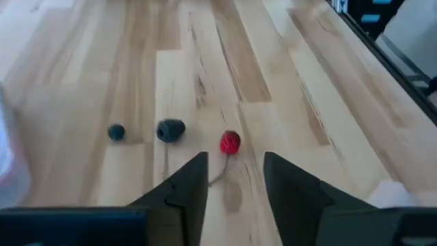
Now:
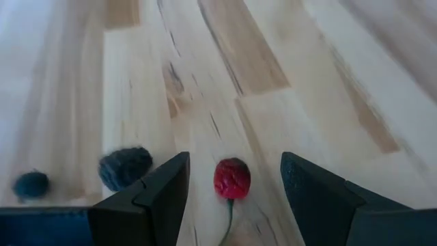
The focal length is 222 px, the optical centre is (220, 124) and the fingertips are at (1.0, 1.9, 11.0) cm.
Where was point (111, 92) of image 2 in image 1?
[161, 88]
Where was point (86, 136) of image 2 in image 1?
[145, 110]
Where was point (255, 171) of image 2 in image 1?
[243, 143]
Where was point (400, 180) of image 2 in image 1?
[325, 160]
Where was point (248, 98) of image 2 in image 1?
[245, 104]
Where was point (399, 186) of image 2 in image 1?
[324, 163]
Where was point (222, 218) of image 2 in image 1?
[222, 165]
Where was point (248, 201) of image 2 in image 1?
[237, 158]
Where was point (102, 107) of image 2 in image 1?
[155, 95]
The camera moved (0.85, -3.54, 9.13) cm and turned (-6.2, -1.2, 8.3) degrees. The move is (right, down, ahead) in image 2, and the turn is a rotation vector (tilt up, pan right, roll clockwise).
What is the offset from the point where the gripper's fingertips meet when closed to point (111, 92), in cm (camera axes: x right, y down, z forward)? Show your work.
Same point in image 1: (161, 88)
Lens distortion: small
Corrected for the turn = (161, 88) rotated by (6.2, 1.2, -8.3) degrees = (158, 72)
Disparity in x = 158 − 111 = 47 px
Pixels from centre = 158 − 220 = -62 px
Depth = (focal length × move right − pixels from centre × move ahead) / disparity = (222 × 0.85 − (-62) × 9.13) / 47 = (188.7 − (-566.06)) / 47 = 754.76 / 47 = 16.1 cm
Right of the camera = (x − centre x) × depth / focal length = (111 − 220) × 16.1 / 222 = -7.9 cm
Down from the camera = (y − centre y) × depth / focal length = (92 − 124) × 16.1 / 222 = -2.3 cm
From the fingertips = (right, down, depth) − fingertips = (-7.9, -2.3, 16.1) − (1.0, 1.9, 11.0) = (-8.9, -4.2, 5.1) cm
Is that point where the fingertips would close? no
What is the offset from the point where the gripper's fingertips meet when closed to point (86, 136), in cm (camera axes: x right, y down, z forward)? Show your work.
Same point in image 1: (145, 110)
Lens distortion: small
Corrected for the turn = (145, 110) rotated by (6.2, 1.2, -8.3) degrees = (146, 97)
Disparity in x = 146 − 86 = 60 px
Pixels from centre = 146 − 220 = -74 px
Depth = (focal length × move right − pixels from centre × move ahead) / disparity = (222 × 0.85 − (-74) × 9.13) / 60 = (188.7 − (-675.62)) / 60 = 864.32 / 60 = 14.4 cm
Right of the camera = (x − centre x) × depth / focal length = (86 − 220) × 14.4 / 222 = -8.7 cm
Down from the camera = (y − centre y) × depth / focal length = (136 − 124) × 14.4 / 222 = 0.8 cm
From the fingertips = (right, down, depth) − fingertips = (-8.7, 0.8, 14.4) − (1.0, 1.9, 11.0) = (-9.7, -1.1, 3.4) cm
Is that point where the fingertips would close? no
